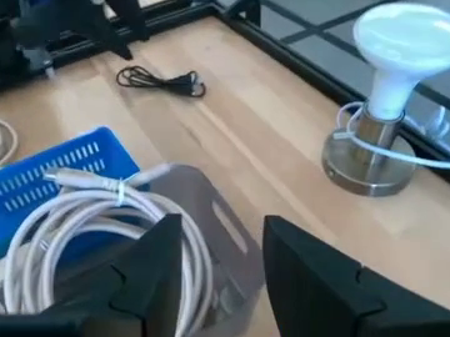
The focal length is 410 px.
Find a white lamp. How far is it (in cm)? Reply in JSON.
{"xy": [413, 39], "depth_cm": 33.9}
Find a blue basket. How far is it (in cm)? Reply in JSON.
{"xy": [10, 191], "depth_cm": 43.3}
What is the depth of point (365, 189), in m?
0.429
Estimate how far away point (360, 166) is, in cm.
43.8
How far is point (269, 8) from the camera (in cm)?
257.1
